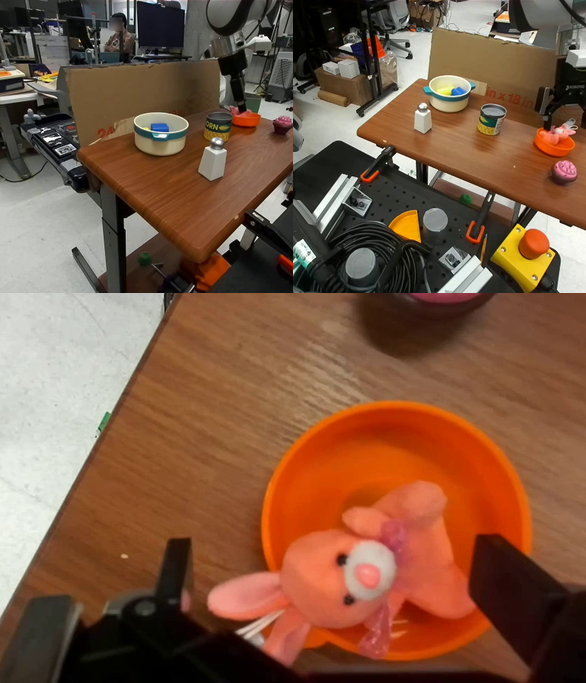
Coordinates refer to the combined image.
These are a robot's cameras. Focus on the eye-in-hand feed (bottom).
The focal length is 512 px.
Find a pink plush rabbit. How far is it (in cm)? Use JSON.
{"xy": [322, 576], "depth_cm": 16.5}
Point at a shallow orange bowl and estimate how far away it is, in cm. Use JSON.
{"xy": [388, 426], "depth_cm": 19.1}
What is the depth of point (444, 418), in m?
0.179
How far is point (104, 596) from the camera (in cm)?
21.4
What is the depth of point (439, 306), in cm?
18.3
